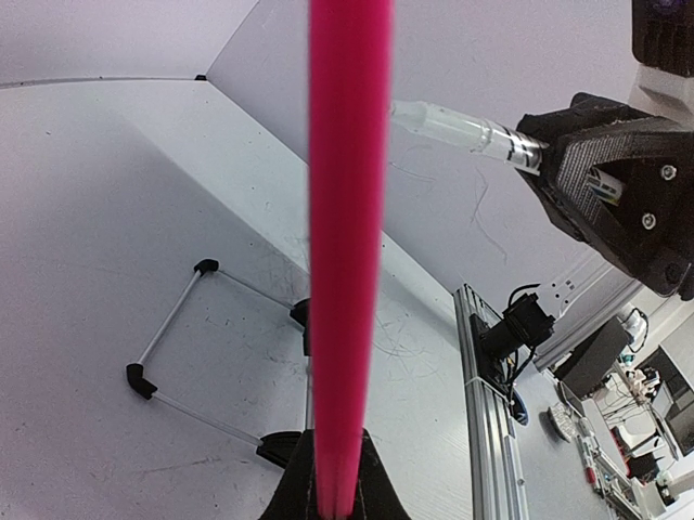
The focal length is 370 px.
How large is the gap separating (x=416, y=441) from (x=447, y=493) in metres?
0.068

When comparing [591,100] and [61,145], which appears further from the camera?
[61,145]

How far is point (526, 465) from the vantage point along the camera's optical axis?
453 mm

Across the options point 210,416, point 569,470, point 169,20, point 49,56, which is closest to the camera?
point 210,416

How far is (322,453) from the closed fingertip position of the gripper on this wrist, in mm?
45

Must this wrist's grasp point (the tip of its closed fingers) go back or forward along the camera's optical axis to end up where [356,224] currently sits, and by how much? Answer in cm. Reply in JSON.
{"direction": "back", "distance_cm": 6.0}

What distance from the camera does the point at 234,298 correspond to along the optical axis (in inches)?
13.04

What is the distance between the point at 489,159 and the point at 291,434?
24.78 inches

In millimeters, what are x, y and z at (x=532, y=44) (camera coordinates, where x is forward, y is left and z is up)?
(562, -374, 399)

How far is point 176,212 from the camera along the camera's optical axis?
1.163 feet

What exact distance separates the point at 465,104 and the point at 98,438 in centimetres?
72.9

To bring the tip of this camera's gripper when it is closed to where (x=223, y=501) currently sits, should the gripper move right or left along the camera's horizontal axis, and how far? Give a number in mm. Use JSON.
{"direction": "left", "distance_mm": 72}

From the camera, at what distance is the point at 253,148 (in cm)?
60.2

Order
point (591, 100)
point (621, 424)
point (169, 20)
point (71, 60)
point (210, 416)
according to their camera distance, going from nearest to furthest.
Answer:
point (591, 100) → point (210, 416) → point (71, 60) → point (169, 20) → point (621, 424)

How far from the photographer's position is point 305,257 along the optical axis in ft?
1.544

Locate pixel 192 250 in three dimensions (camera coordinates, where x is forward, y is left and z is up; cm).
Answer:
(33.4, 13.8, 0.2)

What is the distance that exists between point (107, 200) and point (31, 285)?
12.6cm

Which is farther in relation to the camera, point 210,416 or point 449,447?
point 449,447

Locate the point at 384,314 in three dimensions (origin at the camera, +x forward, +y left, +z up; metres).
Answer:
(0.506, -0.065, -0.085)

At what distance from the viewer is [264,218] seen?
0.468 m

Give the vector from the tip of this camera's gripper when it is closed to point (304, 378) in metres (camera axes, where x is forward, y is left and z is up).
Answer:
(0.224, 0.030, -0.060)

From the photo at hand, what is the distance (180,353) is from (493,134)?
24.8cm

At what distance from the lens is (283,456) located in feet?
0.760

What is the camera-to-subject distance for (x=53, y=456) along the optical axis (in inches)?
5.39

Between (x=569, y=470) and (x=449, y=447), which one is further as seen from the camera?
(x=569, y=470)

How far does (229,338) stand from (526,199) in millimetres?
642

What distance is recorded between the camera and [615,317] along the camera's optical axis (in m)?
1.126
